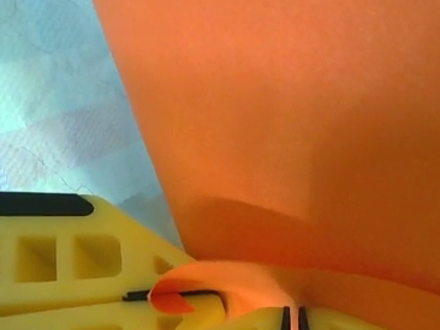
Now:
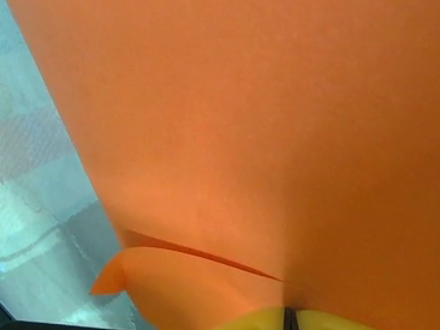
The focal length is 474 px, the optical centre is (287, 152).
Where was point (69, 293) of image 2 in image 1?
hidden
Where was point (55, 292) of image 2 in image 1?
hidden
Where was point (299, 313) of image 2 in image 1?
on the gripper
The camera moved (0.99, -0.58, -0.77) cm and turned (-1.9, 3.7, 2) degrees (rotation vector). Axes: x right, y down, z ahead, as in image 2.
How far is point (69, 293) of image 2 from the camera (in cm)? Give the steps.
Match in image 1: hidden, so can't triangulate
Estimated depth ≈ 20.5 cm
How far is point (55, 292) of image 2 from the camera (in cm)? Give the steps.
Match in image 1: hidden, so can't triangulate
Estimated depth ≈ 22.0 cm
